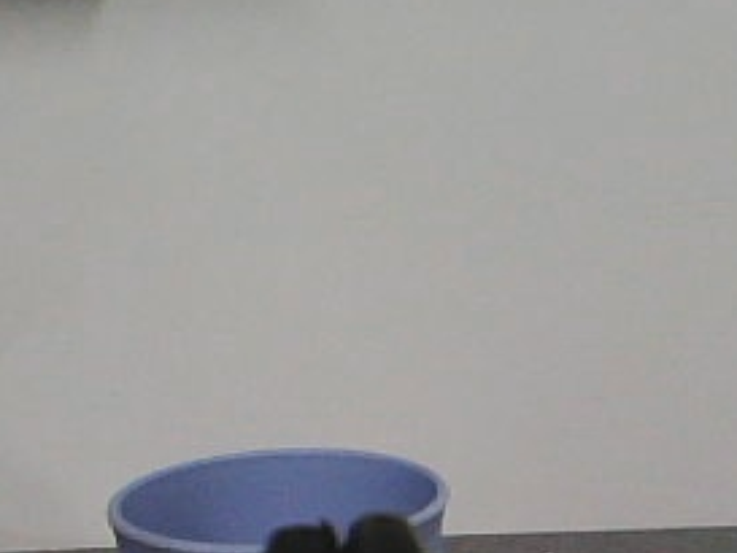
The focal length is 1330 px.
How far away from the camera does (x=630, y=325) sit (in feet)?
1.999

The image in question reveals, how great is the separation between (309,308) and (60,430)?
127mm

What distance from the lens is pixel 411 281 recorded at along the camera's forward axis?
0.604m

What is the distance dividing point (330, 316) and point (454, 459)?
8.8cm

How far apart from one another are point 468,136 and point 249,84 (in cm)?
10.0

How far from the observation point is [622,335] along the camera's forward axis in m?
0.610

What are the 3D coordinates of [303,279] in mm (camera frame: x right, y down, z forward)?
(-29, 1, 602)

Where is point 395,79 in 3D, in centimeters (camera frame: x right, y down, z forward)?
(1.2, -8.8, 59.1)

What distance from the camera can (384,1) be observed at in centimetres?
58.6

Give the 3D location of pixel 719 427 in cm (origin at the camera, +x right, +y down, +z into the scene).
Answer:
(16.1, 6.9, 61.7)

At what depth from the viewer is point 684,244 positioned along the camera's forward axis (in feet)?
1.984

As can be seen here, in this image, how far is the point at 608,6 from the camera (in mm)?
588

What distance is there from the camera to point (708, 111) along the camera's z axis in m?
0.596

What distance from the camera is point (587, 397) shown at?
2.013 ft

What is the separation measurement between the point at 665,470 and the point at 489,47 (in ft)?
0.691

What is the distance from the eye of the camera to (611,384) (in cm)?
61.3

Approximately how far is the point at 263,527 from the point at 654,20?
334 mm

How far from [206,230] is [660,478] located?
9.36 inches
